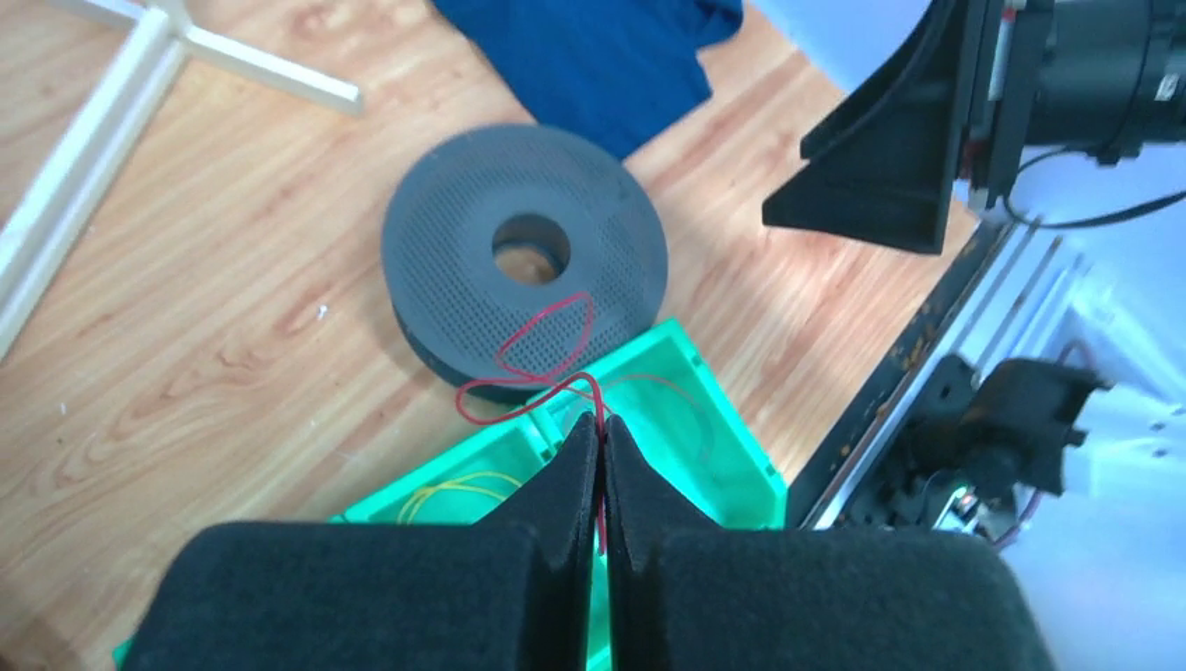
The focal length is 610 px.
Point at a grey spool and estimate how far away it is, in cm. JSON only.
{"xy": [516, 185], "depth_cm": 43.1}
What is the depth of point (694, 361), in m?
0.419
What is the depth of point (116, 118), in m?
0.410
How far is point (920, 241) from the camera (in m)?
0.250
